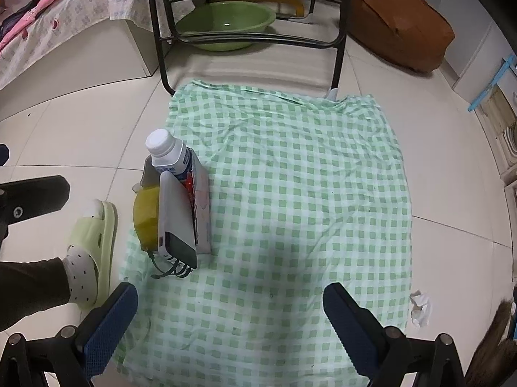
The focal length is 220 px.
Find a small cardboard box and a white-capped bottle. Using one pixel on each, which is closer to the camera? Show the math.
Small cardboard box: pixel (203, 211), depth ≈ 37.7 cm
White-capped bottle: pixel (167, 152), depth ≈ 29.5 cm
Depths: 29.5 < 37.7
Closer to the camera: white-capped bottle
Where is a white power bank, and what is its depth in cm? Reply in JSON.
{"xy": [176, 218], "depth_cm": 28.6}
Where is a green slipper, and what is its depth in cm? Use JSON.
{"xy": [93, 247], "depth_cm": 37.5}
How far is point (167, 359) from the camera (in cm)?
35.3
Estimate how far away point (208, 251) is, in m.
0.380
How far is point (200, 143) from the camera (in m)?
0.464
